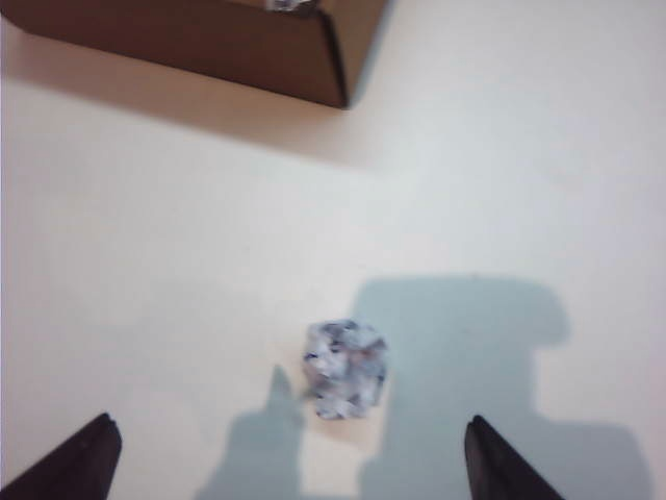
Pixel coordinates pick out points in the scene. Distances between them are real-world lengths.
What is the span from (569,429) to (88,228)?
23.0 centimetres

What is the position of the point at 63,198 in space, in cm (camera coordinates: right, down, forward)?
(-13.8, -2.5, 23.9)

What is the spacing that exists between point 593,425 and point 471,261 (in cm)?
7.6

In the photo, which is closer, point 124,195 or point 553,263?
point 553,263

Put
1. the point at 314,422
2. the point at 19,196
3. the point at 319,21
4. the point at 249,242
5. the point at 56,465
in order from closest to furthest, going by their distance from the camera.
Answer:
the point at 56,465
the point at 319,21
the point at 314,422
the point at 249,242
the point at 19,196

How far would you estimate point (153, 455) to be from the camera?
7.84 inches

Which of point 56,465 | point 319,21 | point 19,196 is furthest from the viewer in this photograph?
point 19,196

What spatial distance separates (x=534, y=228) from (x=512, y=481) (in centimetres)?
14.4

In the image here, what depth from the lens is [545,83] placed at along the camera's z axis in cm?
22.0

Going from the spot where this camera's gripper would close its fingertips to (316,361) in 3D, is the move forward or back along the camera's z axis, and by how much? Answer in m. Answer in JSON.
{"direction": "forward", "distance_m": 0.075}

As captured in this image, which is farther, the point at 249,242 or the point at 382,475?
the point at 249,242

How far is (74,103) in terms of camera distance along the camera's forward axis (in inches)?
9.97

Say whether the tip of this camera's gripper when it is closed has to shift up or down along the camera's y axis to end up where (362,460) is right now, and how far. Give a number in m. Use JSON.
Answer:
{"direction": "down", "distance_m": 0.047}

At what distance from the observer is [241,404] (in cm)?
20.0

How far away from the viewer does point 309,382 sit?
0.651 ft

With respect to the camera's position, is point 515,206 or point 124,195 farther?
point 124,195

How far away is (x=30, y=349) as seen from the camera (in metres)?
0.220

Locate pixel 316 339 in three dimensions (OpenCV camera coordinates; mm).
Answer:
(-8, 34, 175)

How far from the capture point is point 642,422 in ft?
0.583

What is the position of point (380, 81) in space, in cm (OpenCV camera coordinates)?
(2.0, -8.1, 23.2)

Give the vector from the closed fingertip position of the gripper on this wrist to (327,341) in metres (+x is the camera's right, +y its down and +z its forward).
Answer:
(0.005, -0.003, 0.078)

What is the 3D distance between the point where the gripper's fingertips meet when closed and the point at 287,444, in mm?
107

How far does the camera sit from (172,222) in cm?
22.7

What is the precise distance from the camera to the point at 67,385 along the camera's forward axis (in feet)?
0.697

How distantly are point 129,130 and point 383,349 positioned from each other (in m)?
0.173

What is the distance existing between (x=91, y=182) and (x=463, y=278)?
18.7cm
